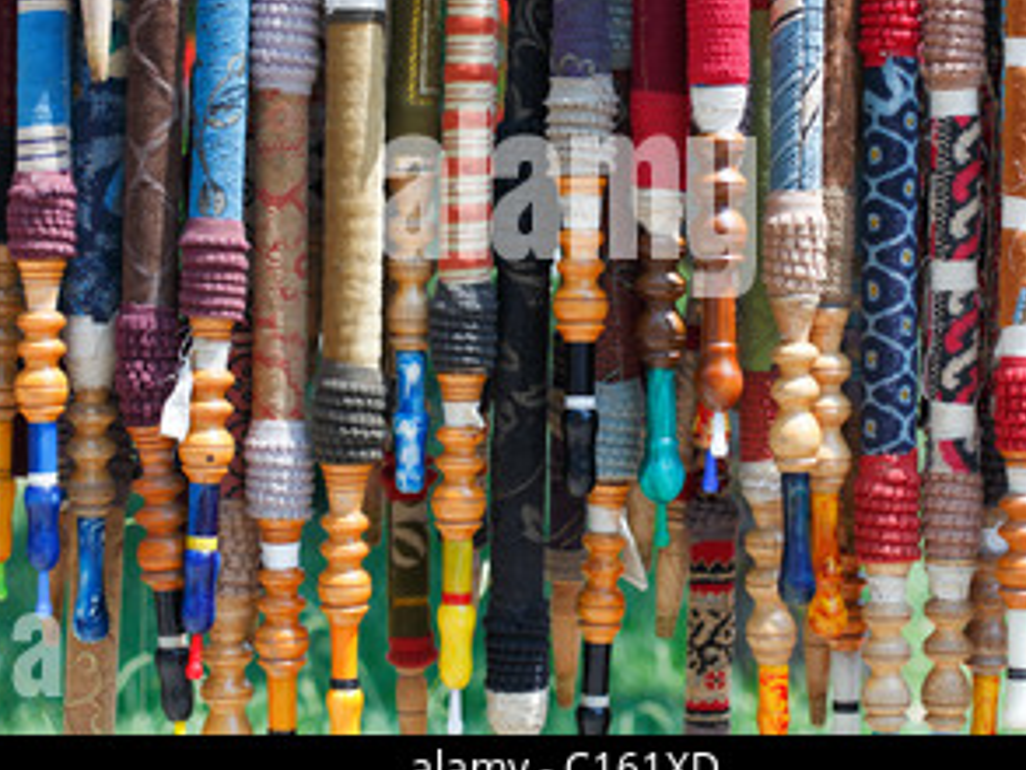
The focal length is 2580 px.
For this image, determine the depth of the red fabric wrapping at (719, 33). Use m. That's 1.310 metres.
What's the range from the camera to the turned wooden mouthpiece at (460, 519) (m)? 1.343 metres or so.
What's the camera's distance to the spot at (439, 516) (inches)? Around 52.9 inches.
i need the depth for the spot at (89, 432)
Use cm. It's 134.8 centimetres away.
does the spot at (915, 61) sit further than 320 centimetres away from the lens nope
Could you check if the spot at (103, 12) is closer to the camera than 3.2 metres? yep
